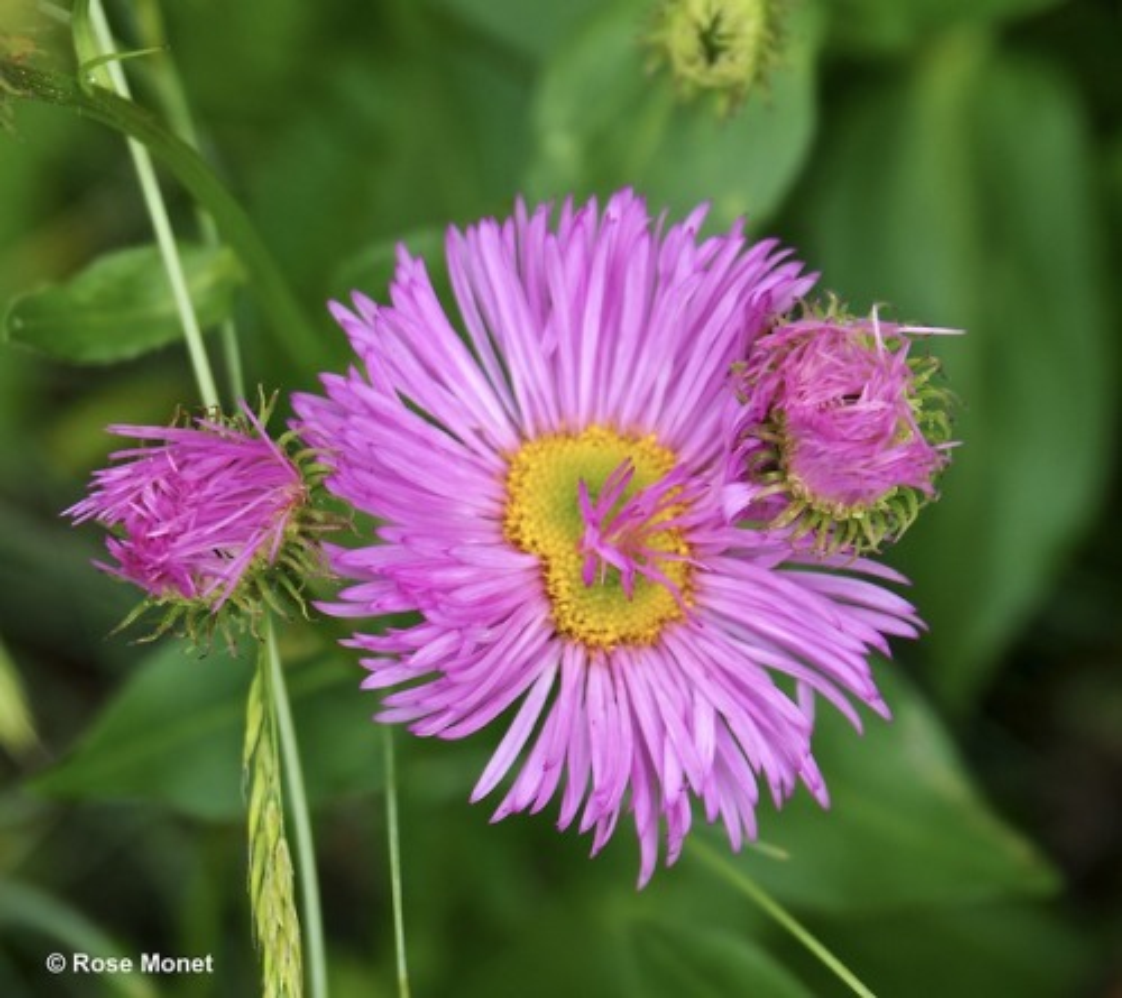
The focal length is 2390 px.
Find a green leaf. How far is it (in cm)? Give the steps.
Location: (1024, 303)
Opposite edges: (950, 41), (983, 687)
Span in the image = √((983 − 950)² + (687 − 41)²) = 647 px
True span ≈ 6.0 cm
Distance = focal length × true span / span in the image = 2390 × 6.0 / 647 = 22.2 cm
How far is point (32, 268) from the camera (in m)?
0.23
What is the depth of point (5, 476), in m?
0.23
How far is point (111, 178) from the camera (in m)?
0.23
